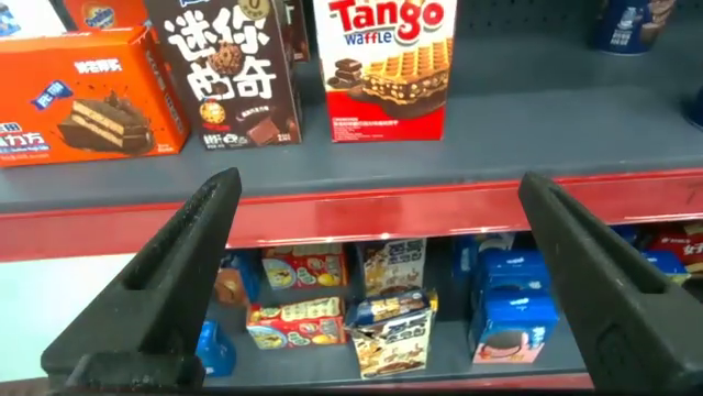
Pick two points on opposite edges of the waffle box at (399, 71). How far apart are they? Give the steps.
Actual span ~ 9.9 cm
Edges: (322, 71), (450, 71)
Span in the image = 450 - 322 = 128 px
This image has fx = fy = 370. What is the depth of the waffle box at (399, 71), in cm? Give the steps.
Distance from the camera = focal length * actual span / span in the image = 370 * 9.9 / 128 = 28.6 cm
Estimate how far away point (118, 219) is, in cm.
28.4
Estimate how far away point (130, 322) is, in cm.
7.1
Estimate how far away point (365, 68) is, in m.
0.279
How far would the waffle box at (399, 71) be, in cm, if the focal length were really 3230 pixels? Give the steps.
Distance from the camera = focal length * actual span / span in the image = 3230 * 9.9 / 128 = 249.8 cm
